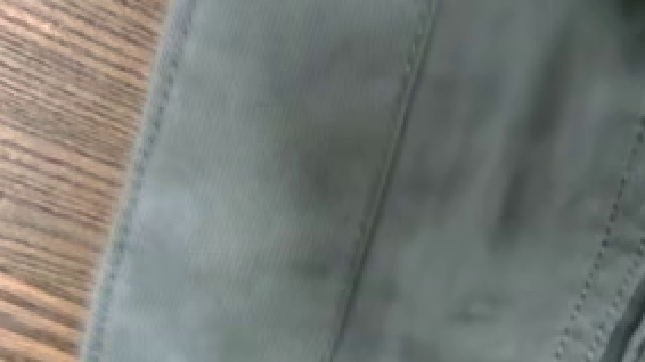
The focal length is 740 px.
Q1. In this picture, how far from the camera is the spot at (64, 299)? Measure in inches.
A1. 6.0in

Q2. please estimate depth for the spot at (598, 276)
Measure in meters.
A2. 0.164m

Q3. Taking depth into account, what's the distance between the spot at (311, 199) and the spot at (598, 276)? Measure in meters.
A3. 0.069m

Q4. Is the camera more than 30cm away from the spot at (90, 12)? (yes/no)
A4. no

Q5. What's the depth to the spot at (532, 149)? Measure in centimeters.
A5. 15.2cm

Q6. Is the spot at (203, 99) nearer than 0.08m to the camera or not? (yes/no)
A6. no

